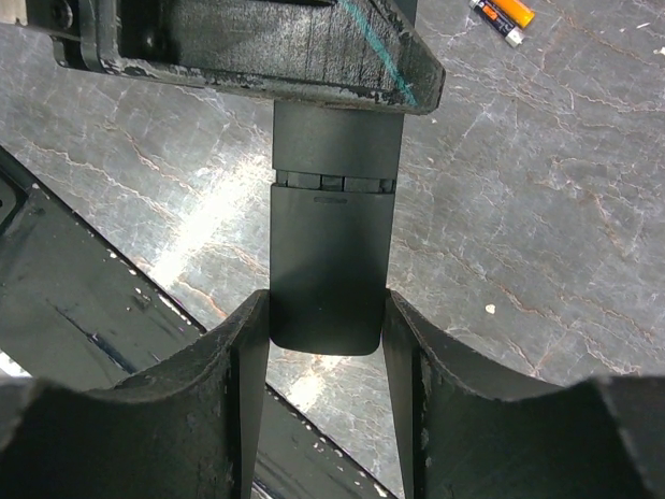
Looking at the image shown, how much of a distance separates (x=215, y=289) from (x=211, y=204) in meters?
0.061

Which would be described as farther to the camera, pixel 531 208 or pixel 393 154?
pixel 531 208

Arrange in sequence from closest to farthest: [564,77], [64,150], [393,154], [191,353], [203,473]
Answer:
1. [203,473]
2. [191,353]
3. [393,154]
4. [564,77]
5. [64,150]

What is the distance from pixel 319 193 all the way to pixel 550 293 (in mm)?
234

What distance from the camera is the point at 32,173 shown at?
0.304m

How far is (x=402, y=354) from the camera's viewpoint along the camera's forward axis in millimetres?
104

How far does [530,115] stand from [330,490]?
30.5cm

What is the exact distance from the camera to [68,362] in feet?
1.027

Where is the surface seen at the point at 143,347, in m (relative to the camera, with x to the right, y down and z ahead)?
(-0.140, 0.073, 0.310)

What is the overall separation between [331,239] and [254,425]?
5.7 cm

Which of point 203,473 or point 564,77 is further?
point 564,77

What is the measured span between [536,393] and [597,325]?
28.0cm

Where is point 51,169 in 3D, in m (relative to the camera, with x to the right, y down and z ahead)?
(-0.206, -0.059, 0.303)

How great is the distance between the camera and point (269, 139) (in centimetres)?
29.3

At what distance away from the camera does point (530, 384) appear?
0.069 meters

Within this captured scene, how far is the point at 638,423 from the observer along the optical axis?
1.28 inches

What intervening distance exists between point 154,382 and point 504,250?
26.7 centimetres

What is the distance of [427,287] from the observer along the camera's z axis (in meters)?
0.297

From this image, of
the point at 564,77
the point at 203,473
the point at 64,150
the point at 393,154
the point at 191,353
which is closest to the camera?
the point at 203,473

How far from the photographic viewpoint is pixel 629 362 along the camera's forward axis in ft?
0.968

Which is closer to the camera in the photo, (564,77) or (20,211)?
(564,77)

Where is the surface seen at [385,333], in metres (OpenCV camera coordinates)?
(0.017, 0.027, 0.134)

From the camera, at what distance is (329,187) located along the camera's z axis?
0.127m
